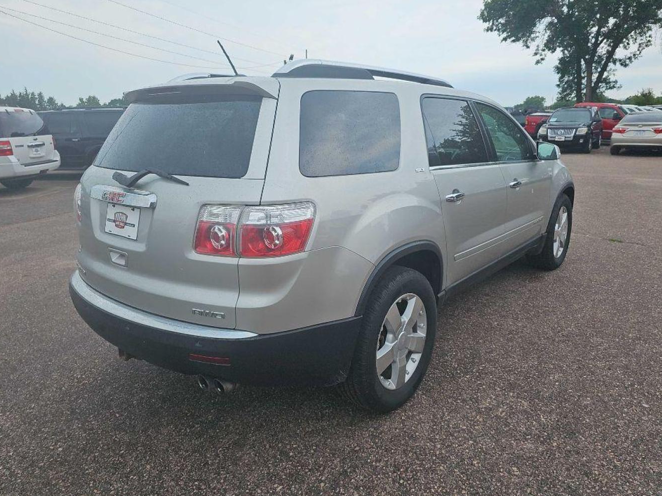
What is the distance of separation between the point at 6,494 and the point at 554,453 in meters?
2.44

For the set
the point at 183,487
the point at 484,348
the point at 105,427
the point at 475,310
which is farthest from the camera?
the point at 475,310

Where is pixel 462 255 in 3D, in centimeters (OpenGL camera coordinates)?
(86, -5, -326)

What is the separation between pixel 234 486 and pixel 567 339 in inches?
98.3

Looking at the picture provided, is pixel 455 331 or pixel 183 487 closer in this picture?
pixel 183 487

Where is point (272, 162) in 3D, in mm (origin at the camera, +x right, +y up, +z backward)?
(-248, 362, -2099)

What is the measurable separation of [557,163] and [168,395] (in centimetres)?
403

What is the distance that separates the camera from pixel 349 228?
88.6 inches

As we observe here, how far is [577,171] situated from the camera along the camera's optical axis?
13449mm

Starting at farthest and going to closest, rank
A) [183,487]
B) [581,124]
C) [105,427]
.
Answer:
[581,124]
[105,427]
[183,487]

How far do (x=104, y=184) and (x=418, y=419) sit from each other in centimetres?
202

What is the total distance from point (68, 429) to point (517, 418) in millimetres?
2331

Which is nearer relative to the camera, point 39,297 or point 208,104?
point 208,104

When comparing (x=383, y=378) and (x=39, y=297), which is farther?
(x=39, y=297)

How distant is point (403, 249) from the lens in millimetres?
2562

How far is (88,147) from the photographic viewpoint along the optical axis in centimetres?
1278

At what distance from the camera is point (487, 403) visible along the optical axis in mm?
2740

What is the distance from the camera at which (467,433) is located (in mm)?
2490

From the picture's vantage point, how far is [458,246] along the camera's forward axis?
3.18m

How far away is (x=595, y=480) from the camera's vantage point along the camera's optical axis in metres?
2.16

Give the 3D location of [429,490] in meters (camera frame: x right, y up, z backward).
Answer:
(0.42, -1.03, -2.13)

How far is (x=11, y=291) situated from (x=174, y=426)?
3094mm

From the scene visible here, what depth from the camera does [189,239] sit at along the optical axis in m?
2.09
